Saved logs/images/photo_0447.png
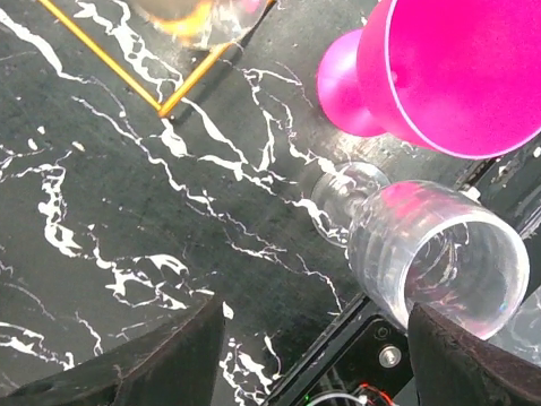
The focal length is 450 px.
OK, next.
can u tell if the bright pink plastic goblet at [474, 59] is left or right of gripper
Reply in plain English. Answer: From what I can see, right.
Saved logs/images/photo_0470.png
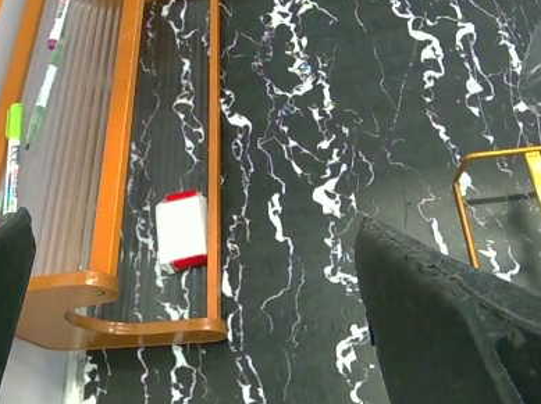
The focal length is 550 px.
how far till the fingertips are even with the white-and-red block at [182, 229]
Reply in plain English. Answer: It's 21.2 centimetres.
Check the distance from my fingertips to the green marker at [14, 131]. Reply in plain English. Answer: Something like 38.3 centimetres.
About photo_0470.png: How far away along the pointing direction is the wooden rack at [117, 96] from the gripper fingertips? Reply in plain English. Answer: About 26.4 centimetres.
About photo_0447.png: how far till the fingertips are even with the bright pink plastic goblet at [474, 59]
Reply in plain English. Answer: Approximately 13.8 centimetres.
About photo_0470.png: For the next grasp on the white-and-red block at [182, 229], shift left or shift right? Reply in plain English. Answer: Left, no doubt.
